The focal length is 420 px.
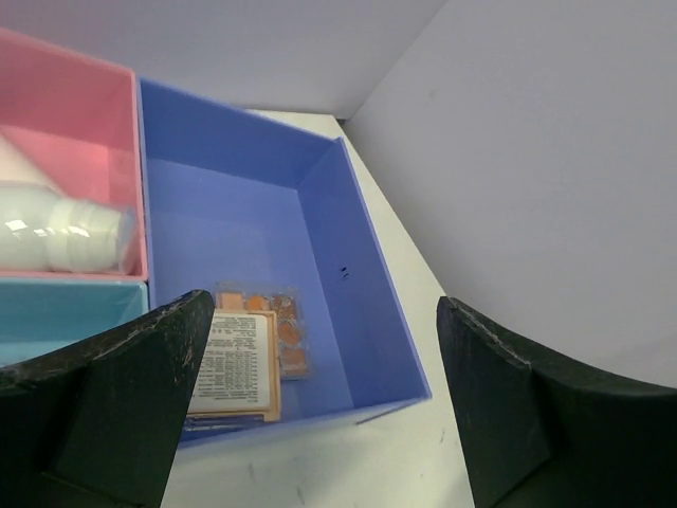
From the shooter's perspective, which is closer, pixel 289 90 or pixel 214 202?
pixel 214 202

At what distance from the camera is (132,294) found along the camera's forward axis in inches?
7.69

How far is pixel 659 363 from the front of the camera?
38.0 cm

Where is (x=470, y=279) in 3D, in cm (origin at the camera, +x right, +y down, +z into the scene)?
(15.3, 2.6, 48.2)

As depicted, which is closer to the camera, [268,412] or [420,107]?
[268,412]

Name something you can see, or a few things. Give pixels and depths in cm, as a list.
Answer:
- white tube [63,233]: 17.1 cm
- white label [237,361]: 24.9 cm

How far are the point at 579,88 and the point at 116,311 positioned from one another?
416mm

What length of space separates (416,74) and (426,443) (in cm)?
39.1

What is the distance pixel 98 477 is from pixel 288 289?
251 mm

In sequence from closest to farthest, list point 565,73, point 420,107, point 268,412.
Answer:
point 268,412
point 565,73
point 420,107

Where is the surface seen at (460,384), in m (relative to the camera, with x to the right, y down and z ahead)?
(0.036, 0.037, 0.120)

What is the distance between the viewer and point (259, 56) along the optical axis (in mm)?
376

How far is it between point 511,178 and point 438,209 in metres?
0.091

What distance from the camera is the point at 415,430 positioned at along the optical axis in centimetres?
33.8

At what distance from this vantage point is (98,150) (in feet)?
0.962

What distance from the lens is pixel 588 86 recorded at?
1.222 ft

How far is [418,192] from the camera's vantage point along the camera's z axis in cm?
50.7

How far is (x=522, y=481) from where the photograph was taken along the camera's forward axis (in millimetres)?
81
